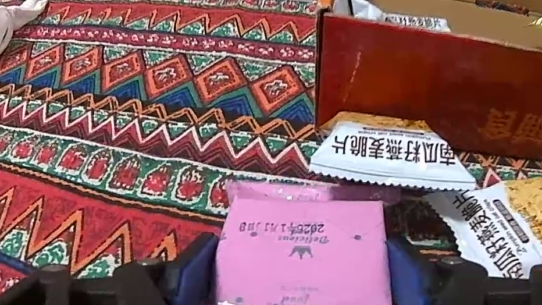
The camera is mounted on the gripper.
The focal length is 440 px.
To decrease the gap between the white snack pouch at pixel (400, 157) and the pink packet at pixel (300, 270) by moving only the white snack pouch, do I sweep it left or right in the image? Format: JSON Answer: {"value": "left"}
With left and right reversed by mistake, which of the pink packet at pixel (300, 270) or the white snack pouch would be picked as 'the one on the right'? Format: JSON Answer: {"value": "the pink packet"}
